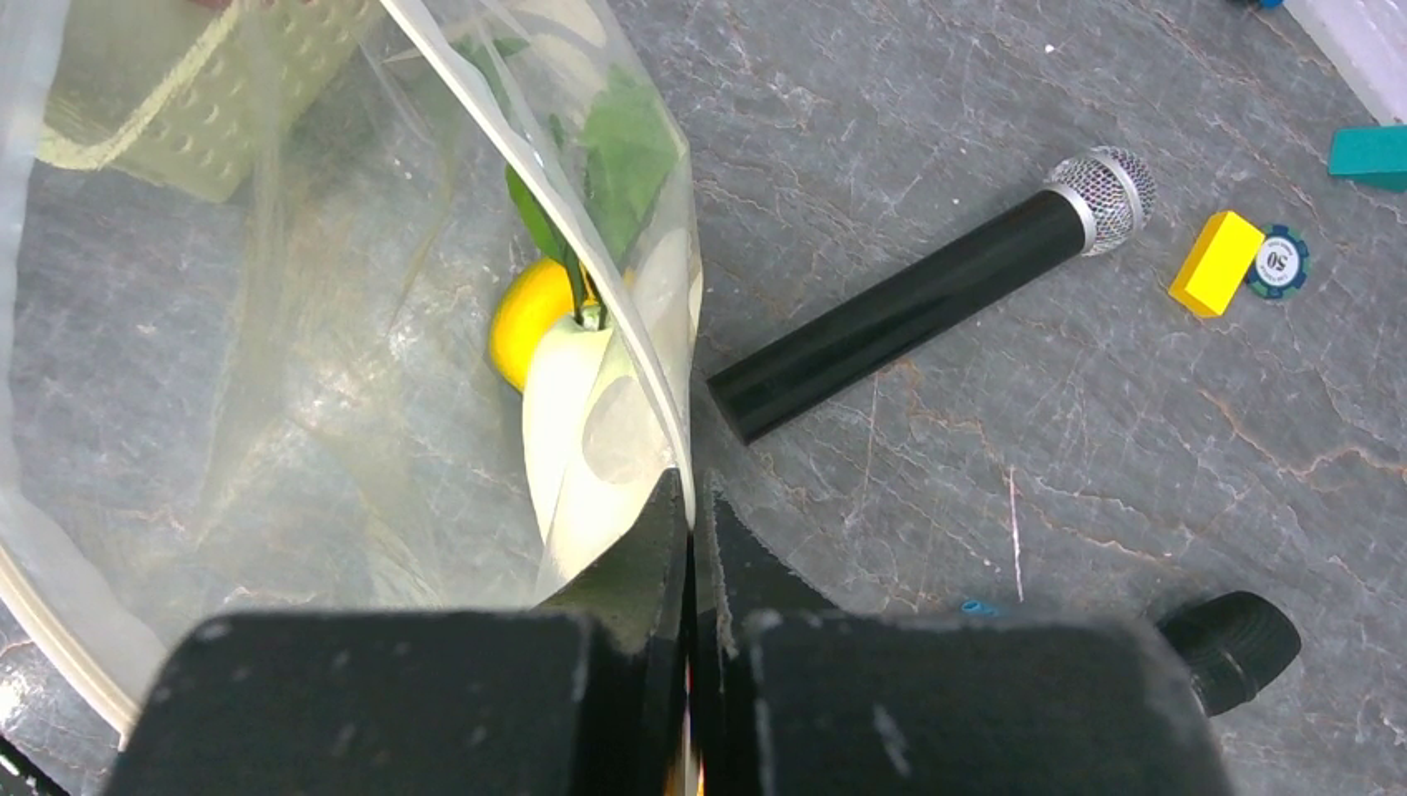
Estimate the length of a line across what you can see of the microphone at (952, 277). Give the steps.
Physical size ≈ 22.1 cm
Endpoints: (717, 404), (1148, 173)
Size in pixels = √((1148 - 717)² + (404 - 173)²) = 489 px
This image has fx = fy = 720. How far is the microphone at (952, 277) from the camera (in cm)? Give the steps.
Depth = focal length · physical size / size in pixels = 720 · 22.1 / 489 = 32.5 cm
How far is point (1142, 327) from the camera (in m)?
0.375
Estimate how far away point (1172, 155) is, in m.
0.377
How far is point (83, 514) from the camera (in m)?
0.308
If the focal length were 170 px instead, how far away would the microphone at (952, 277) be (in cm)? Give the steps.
Depth = focal length · physical size / size in pixels = 170 · 22.1 / 489 = 7.7 cm
